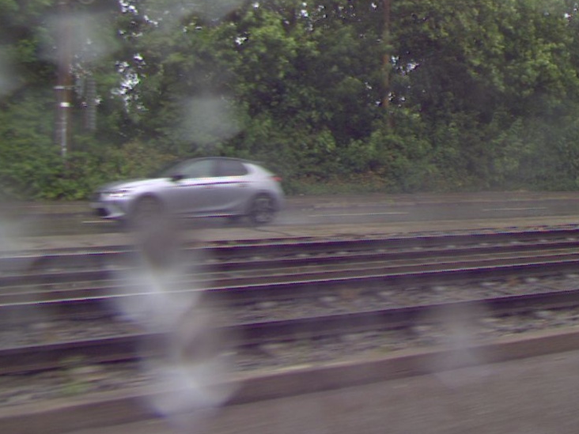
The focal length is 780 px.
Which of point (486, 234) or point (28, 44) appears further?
point (28, 44)

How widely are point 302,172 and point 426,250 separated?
7374 mm

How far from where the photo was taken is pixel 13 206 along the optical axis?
789 inches

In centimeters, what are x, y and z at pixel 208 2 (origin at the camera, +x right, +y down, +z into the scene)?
(-285, -731, 2728)

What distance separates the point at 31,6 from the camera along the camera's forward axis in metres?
23.9

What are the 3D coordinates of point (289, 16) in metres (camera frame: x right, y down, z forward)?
(0.04, -8.21, 32.56)

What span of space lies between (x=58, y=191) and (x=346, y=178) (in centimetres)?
1068

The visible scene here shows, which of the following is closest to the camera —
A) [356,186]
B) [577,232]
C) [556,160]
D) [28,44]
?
[577,232]

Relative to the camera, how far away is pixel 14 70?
26104 millimetres

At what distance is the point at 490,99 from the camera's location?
36.4 metres

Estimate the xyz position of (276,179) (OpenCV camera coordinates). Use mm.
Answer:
(-270, -810, 17133)

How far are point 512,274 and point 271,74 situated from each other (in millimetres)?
20615

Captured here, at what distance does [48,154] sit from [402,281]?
60.0 ft

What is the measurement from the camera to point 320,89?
2901 cm

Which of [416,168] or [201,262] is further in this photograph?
[416,168]

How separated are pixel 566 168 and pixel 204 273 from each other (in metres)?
30.3

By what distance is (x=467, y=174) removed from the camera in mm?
32191

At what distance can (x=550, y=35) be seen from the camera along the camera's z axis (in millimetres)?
33166

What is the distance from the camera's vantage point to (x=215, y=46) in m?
26.4

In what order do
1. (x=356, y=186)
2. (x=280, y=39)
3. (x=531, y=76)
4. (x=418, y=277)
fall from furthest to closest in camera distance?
(x=531, y=76), (x=356, y=186), (x=280, y=39), (x=418, y=277)

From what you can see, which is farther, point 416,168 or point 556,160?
point 556,160

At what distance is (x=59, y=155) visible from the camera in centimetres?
2431

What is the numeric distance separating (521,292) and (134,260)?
4.04 m
